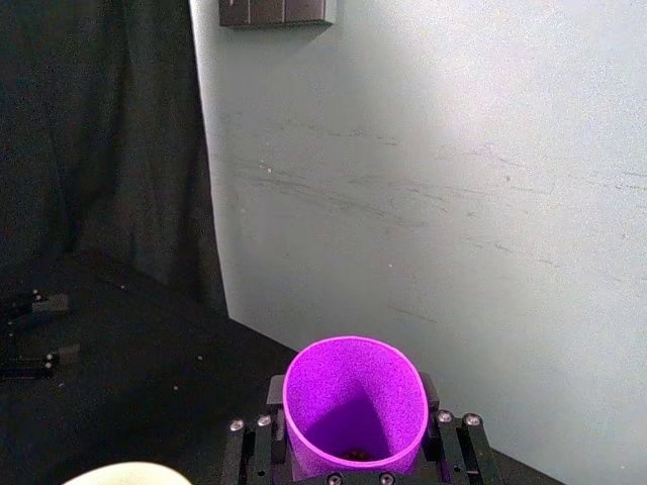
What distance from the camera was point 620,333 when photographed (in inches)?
23.64

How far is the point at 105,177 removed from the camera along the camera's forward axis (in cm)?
86.9

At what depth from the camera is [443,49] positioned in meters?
0.633

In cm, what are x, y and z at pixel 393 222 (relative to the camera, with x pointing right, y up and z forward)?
(13.6, 3.9, 76.5)

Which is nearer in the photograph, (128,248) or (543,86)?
(543,86)

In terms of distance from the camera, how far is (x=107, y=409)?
0.467 metres

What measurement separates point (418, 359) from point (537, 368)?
223 millimetres

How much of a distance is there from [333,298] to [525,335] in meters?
0.397

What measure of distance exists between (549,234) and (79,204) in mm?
913

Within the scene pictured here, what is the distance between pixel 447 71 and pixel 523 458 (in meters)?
0.722

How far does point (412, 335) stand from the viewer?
2.669ft

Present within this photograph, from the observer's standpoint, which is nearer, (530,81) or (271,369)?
(271,369)

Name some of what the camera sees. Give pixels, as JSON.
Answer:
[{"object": "mung beans", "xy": [355, 454]}]

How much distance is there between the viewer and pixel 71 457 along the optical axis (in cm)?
41.5

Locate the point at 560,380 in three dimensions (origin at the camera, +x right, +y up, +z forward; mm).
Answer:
(404, -234, 670)

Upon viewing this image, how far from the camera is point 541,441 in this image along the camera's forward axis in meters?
0.720

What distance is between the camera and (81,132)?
813 mm

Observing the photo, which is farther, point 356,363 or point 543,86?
point 543,86
